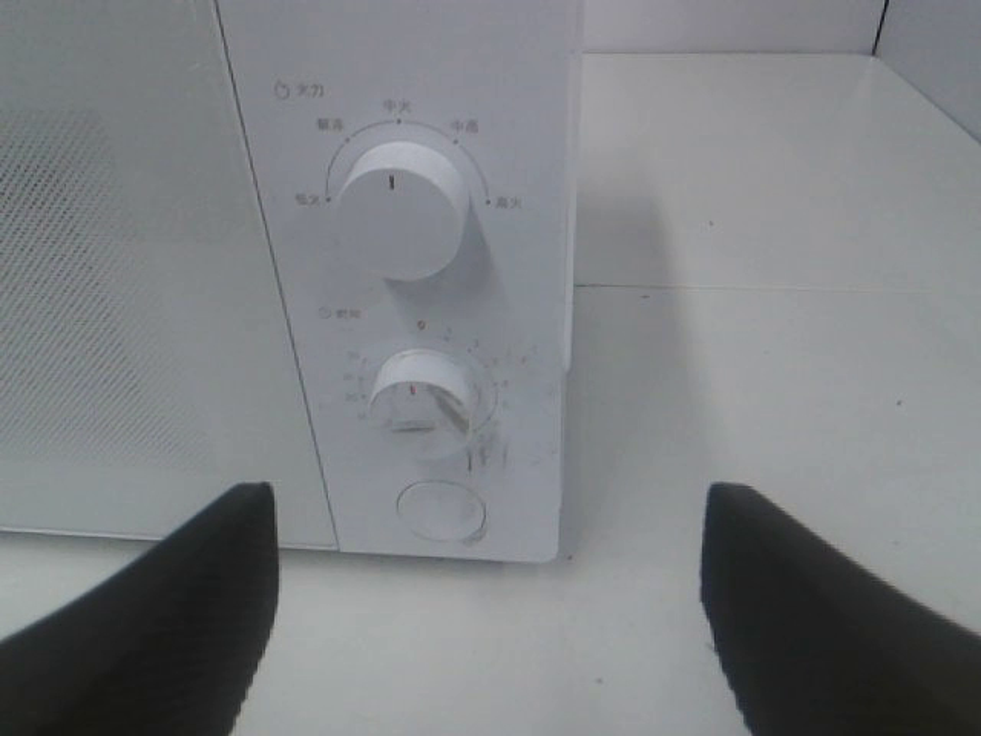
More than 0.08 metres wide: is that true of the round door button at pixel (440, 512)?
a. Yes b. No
b. No
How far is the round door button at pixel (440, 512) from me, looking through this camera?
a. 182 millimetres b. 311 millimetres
b. 311 millimetres
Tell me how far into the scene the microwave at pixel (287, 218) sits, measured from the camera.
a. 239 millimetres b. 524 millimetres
a. 239 millimetres
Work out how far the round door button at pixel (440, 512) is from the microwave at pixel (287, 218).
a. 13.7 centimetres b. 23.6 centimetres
a. 13.7 centimetres
